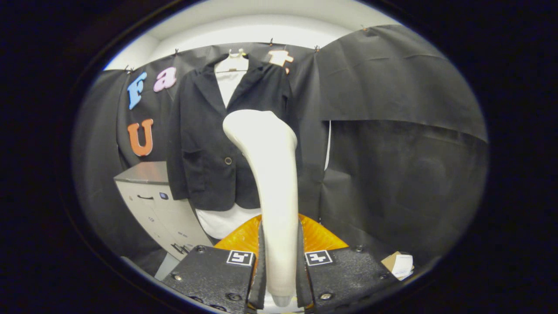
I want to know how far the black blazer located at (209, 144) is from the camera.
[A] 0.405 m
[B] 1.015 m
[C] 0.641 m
A
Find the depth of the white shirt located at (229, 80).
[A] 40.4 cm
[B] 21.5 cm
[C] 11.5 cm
A
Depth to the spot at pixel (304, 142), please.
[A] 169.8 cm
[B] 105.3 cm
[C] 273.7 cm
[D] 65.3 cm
B
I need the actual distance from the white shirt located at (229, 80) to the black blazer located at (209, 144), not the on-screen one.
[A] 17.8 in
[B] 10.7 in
B
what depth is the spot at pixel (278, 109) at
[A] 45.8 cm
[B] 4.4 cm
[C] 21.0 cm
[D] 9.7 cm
A
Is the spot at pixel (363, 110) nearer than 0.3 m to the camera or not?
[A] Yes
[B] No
B
